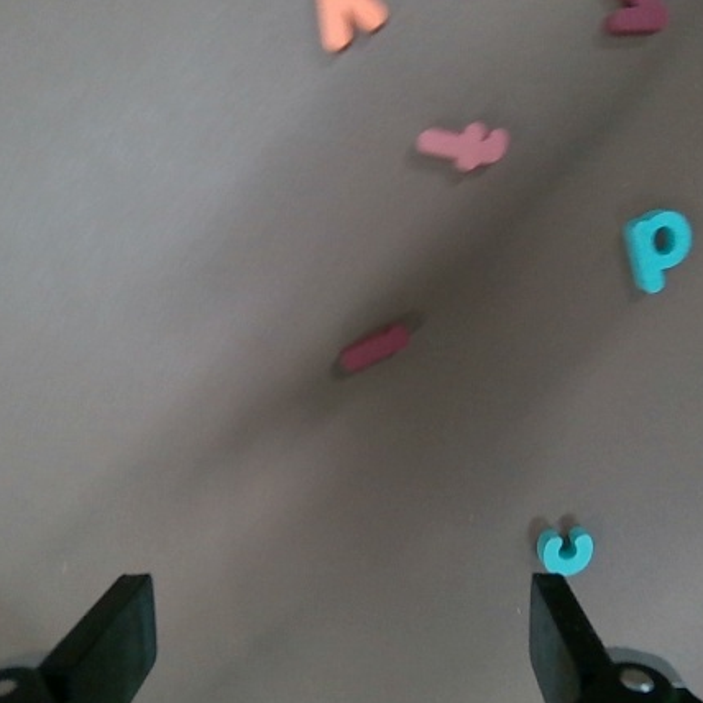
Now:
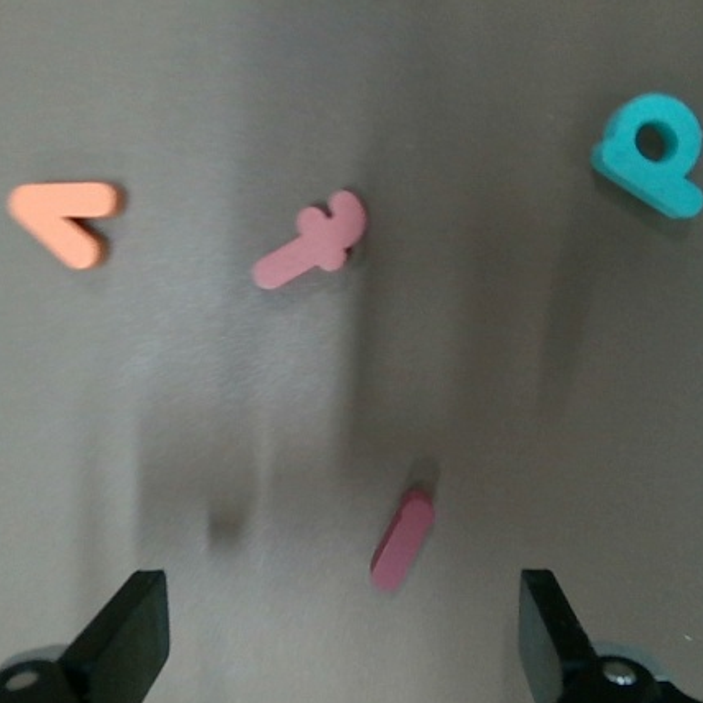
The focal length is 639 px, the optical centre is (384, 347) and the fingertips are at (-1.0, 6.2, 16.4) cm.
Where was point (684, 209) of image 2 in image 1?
[649, 285]
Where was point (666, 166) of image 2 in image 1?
[658, 257]
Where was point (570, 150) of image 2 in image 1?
[620, 210]
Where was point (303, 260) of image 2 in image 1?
[450, 150]
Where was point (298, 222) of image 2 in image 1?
[468, 125]
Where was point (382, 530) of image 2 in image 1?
[366, 334]
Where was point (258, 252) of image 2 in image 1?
[429, 122]
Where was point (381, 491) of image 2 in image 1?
[384, 311]
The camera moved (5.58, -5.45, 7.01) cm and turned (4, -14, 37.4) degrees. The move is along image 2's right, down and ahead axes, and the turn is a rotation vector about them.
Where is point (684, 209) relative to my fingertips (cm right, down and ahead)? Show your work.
Match in image 1: (649, 285)
Lens distortion: small
With the camera's turn undone = (649, 285) rotated by (-4, 14, -37.4) degrees = (745, 104)
Disparity in y = 104 - 209 = -105 px
Pixels from centre = 104 - 347 = -243 px
Depth = (focal length * move down - pixels from centre * move ahead) / disparity = (639 * (-5.45) - (-243) * 7.01) / (-105) = (-3482.55 - (-1703.43)) / (-105) = -1779.12 / (-105) = 16.9 cm
Right of the camera = (x - centre x) * depth / focal length = (684 - 384) * 16.9 / 639 = 7.9 cm
Down from the camera = (y - centre y) * depth / focal length = (209 - 347) * 16.9 / 639 = -3.6 cm
From the fingertips = (right, down, depth) - fingertips = (7.9, -3.6, 16.9) - (-1.0, 6.2, 16.4) = (8.9, -9.8, 0.5) cm
Between the fingers? no
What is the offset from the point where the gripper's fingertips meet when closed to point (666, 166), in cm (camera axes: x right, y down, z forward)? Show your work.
Match in image 1: (658, 257)
Lens distortion: small
With the camera's turn undone = (658, 257) rotated by (-4, 14, -37.4) degrees = (733, 74)
Disparity in y = 74 - 166 = -92 px
Pixels from centre = 74 - 347 = -273 px
Depth = (focal length * move down - pixels from centre * move ahead) / disparity = (639 * (-5.45) - (-273) * 7.01) / (-92) = (-3482.55 - (-1913.73)) / (-92) = -1568.82 / (-92) = 17.1 cm
Right of the camera = (x - centre x) * depth / focal length = (666 - 384) * 17.1 / 639 = 7.5 cm
Down from the camera = (y - centre y) * depth / focal length = (166 - 347) * 17.1 / 639 = -4.8 cm
From the fingertips = (right, down, depth) - fingertips = (7.5, -4.8, 17.1) - (-1.0, 6.2, 16.4) = (8.5, -11.0, 0.7) cm
Between the fingers? no
